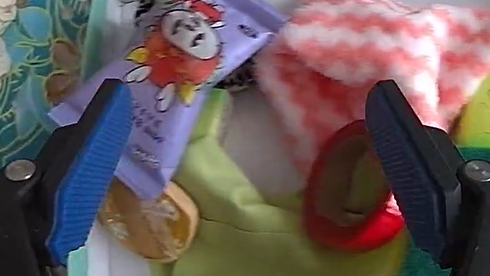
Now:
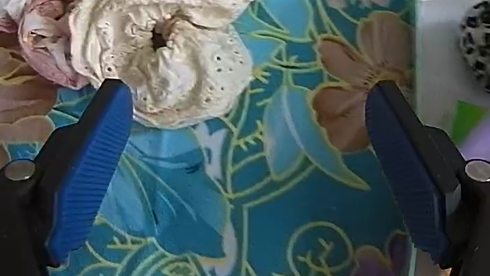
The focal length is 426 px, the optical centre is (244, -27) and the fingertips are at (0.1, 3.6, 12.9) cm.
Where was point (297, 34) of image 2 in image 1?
[41, 41]
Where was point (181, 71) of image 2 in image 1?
out of view
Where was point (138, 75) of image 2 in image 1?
out of view
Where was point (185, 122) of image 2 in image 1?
out of view
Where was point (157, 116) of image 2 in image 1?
out of view
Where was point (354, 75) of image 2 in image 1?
[72, 64]
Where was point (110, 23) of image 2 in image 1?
out of view
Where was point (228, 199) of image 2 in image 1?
out of view
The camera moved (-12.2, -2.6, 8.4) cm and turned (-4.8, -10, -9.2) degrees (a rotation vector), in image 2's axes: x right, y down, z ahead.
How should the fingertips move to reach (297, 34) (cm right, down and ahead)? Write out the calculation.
Match in image 1: (41, 41)
Lens distortion: too large to triangulate
Depth by eye ≈ 20.7 cm
Right of the camera = (x − centre x) × depth ÷ focal length = (297 − 244) × 20.7 ÷ 426 = 2.6 cm
Down from the camera = (y − centre y) × depth ÷ focal length = (34 − (-27)) × 20.7 ÷ 426 = 3.0 cm
From the fingertips = (right, down, depth) − fingertips = (2.6, 3.0, 20.7) − (0.1, 3.6, 12.9) = (2.5, -0.6, 7.8) cm
Between the fingers? no
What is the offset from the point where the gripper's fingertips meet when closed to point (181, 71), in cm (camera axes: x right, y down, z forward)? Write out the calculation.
Match in image 1: out of view, so can't triangulate
Depth by eye ≈ 17.2 cm
Right of the camera = (x − centre x) × depth ÷ focal length = (181 − 244) × 17.2 ÷ 426 = -2.5 cm
Down from the camera = (y − centre y) × depth ÷ focal length = (71 − (-27)) × 17.2 ÷ 426 = 4.0 cm
From the fingertips = (right, down, depth) − fingertips = (-2.5, 4.0, 17.2) − (0.1, 3.6, 12.9) = (-2.6, 0.4, 4.3) cm
Between the fingers? no
